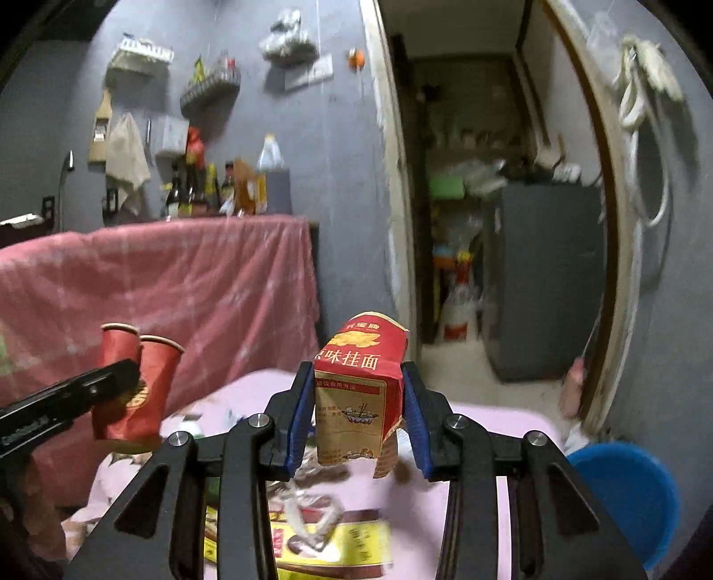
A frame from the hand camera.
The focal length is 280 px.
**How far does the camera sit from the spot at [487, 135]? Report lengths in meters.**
1.554 meters.

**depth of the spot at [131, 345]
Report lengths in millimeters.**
It's 138 millimeters away.

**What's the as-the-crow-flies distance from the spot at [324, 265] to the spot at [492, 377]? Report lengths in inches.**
37.0 inches or so.

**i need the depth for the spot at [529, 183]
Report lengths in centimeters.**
Its depth is about 91.4 centimeters.

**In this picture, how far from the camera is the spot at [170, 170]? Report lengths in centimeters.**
75.9 centimeters.

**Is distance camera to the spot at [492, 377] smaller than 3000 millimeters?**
Yes

